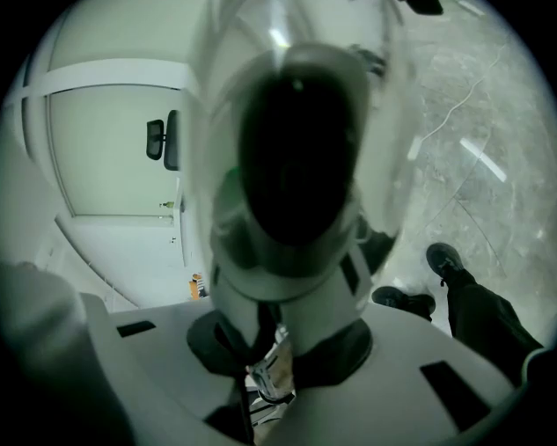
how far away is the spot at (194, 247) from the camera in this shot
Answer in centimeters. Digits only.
133.0
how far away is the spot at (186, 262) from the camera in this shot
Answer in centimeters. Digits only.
143.9
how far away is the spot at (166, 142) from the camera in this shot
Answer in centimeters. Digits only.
81.5
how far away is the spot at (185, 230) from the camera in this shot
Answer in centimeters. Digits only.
109.5
